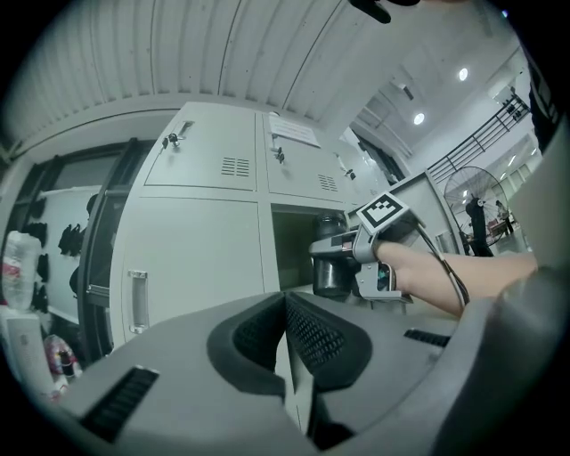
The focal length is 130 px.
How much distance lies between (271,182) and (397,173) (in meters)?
5.547

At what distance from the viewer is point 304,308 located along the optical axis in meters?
0.082

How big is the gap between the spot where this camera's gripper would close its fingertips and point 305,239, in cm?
31.0

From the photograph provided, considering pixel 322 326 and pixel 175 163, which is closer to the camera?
pixel 322 326

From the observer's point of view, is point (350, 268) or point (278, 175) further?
point (278, 175)

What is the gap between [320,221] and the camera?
300 mm

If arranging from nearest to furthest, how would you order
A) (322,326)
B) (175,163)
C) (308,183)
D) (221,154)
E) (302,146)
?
1. (322,326)
2. (175,163)
3. (221,154)
4. (308,183)
5. (302,146)

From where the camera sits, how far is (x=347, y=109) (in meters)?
1.251

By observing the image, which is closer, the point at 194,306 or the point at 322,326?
the point at 322,326

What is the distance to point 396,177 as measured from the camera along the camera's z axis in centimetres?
348.3

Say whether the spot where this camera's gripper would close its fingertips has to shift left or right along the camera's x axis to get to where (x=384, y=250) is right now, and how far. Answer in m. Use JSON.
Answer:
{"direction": "right", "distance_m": 0.133}

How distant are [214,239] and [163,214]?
12.1 cm

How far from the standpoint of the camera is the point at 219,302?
0.659 ft

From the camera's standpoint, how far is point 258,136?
16.01 inches

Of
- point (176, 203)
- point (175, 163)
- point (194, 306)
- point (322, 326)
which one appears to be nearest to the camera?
point (322, 326)

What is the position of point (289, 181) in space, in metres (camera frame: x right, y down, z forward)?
(0.011, -0.130, 0.370)

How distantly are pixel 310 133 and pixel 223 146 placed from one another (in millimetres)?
431

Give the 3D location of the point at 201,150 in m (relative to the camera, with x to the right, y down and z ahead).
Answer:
(-0.227, -0.210, 0.303)

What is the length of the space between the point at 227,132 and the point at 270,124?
0.649 feet

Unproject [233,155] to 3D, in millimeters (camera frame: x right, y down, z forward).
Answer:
(-142, -199, 334)

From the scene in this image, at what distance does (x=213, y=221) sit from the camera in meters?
0.250

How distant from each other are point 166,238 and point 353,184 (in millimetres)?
621

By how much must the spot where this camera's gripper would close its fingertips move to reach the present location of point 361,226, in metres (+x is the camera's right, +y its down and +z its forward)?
(0.112, -0.054, 0.087)

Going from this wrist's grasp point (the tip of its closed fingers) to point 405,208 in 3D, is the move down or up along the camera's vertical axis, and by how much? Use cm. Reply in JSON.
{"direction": "up", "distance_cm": 7.8}

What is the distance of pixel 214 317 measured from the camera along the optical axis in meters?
0.063

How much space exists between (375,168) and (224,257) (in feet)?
4.006

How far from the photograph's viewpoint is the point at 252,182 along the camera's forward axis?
32.2 cm
